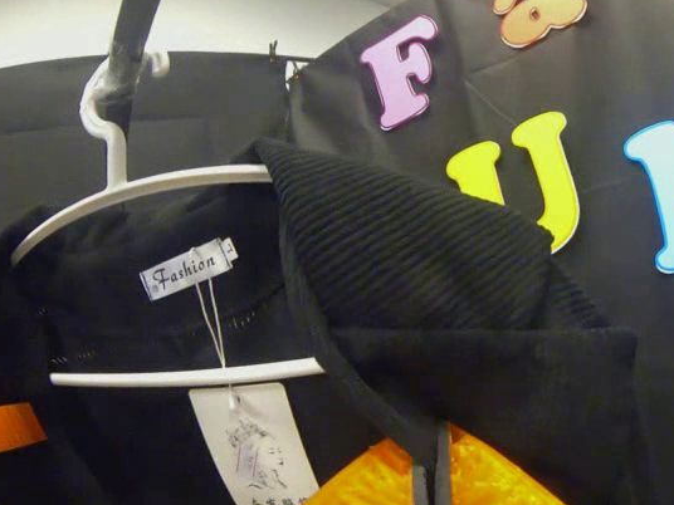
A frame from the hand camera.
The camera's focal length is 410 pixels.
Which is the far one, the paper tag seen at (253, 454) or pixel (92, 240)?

pixel (92, 240)

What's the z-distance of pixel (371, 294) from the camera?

5.5 inches

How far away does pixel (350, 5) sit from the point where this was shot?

100.7 inches

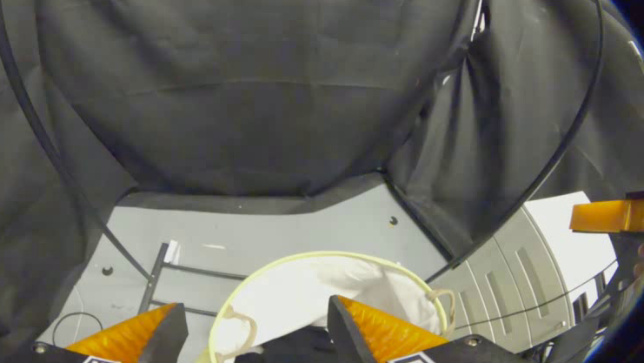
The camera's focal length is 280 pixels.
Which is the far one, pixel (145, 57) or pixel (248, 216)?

pixel (248, 216)

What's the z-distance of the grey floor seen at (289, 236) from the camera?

39.6 inches

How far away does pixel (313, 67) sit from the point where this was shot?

32.0 inches

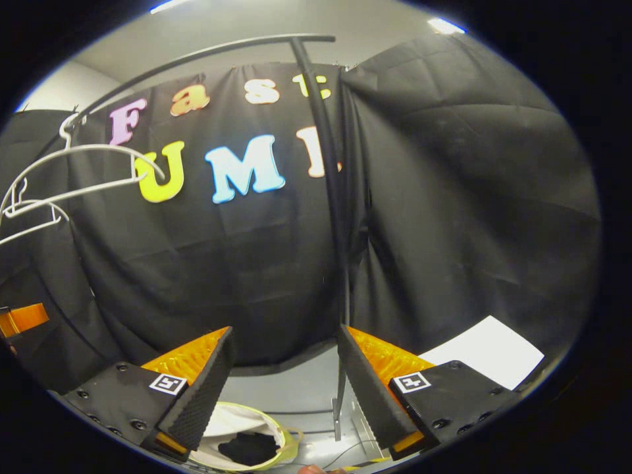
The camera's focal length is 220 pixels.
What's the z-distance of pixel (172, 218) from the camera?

31.9 inches

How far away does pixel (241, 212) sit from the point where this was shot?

34.9 inches

